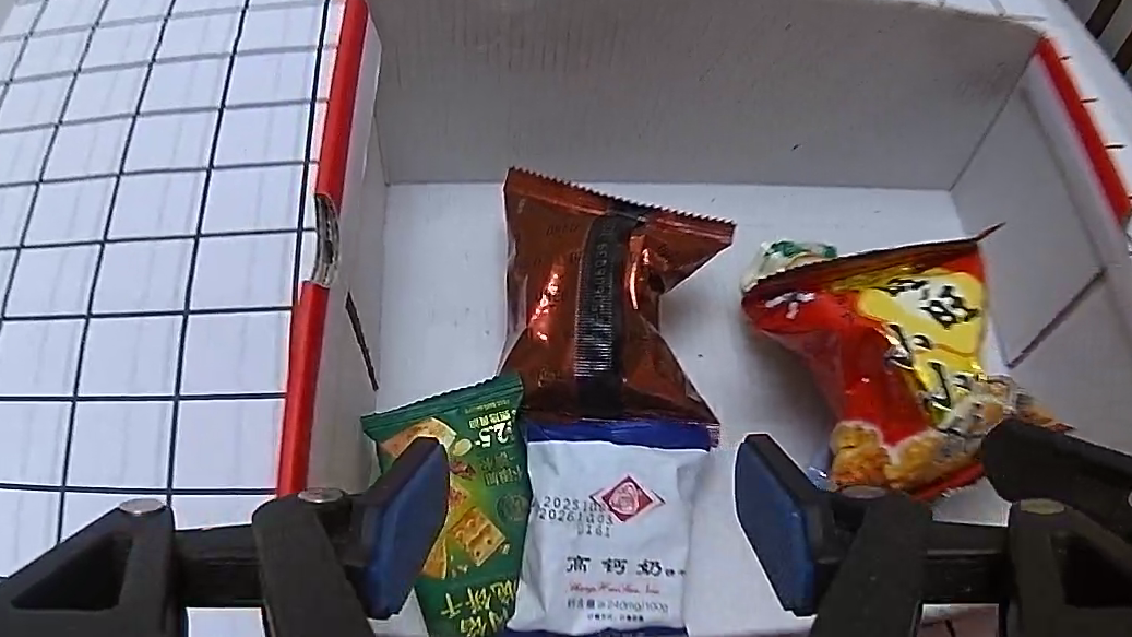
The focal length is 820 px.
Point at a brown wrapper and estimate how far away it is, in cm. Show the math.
Pixel: (592, 263)
Edges: (599, 416), (619, 199)
Size in pixels = sqrt((619 - 599)^2 + (416 - 199)^2) = 218 px
Physical size: about 7.8 cm
Depth = focal length * physical size / size in pixels = 820 * 7.8 / 218 = 29.3 cm
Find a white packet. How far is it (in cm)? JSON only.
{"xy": [610, 520], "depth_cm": 24.7}
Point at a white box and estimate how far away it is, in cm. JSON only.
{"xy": [847, 120], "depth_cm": 34.2}
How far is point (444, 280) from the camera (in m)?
0.330
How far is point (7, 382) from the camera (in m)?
0.278
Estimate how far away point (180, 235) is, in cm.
32.8
